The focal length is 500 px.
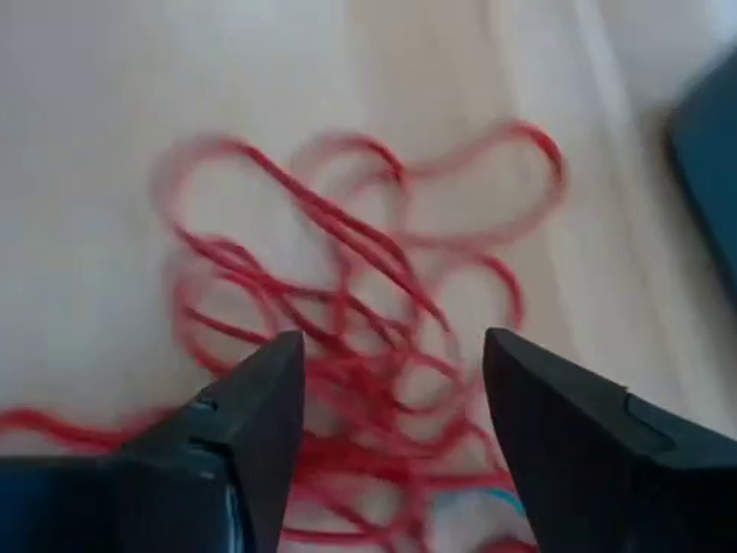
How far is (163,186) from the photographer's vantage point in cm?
13.6

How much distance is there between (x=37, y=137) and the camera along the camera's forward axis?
13.1 centimetres

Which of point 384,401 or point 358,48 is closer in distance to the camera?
point 384,401

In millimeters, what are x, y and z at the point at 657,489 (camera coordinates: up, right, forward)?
(-24, 32, 57)

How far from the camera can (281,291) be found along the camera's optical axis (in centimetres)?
13.7

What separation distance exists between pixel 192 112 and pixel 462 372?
108 millimetres

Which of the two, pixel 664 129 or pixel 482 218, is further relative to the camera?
pixel 664 129

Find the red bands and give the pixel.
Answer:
(358, 321)

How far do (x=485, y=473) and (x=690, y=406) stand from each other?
0.072 meters

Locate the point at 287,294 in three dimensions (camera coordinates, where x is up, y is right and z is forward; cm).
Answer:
(-0.5, -2.2, 13.7)

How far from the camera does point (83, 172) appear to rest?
5.18 inches

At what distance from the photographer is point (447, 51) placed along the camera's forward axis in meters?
0.166

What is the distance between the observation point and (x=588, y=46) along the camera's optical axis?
179 millimetres

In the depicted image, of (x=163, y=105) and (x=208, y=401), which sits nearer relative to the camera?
(x=208, y=401)

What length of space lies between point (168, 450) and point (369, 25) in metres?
0.148

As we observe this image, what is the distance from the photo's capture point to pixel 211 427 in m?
0.063

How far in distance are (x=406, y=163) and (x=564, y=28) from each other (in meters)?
0.082

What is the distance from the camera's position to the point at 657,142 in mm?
177
